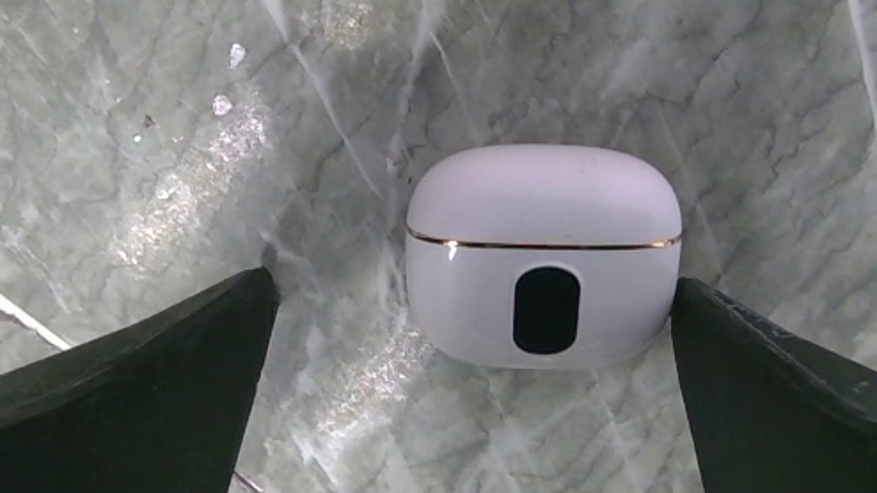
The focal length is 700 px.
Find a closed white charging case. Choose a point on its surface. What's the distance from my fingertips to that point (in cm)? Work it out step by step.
Where the fingertips would meet: at (470, 291), depth ≈ 14.9 cm
Closed white charging case: at (542, 252), depth ≈ 12.6 cm
Forward = object depth − fingertip depth = 12.6 − 14.9 = -2.3 cm
Right of the fingertips ≈ 1.4 cm
Down from the fingertips ≈ -1.0 cm
Straight-line distance = √(forward² + right² + down²) = √((-2.3)² + 1.4² + (-1.0)²) = 2.9 cm
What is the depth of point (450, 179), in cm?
12.8
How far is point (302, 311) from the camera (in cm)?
15.5
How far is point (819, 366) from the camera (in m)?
0.095
